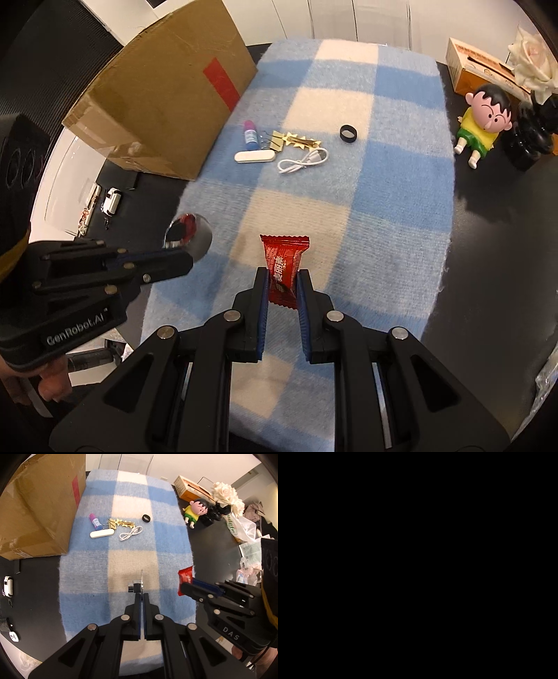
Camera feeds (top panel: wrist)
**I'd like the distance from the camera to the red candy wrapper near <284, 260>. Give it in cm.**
11.6 cm

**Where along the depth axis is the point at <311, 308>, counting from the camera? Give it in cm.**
8.6 cm

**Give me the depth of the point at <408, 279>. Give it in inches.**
8.2 in

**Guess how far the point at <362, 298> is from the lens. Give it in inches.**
8.6 in

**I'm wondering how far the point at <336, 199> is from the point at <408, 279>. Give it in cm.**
13.2 cm

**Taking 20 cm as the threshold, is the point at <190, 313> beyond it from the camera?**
yes

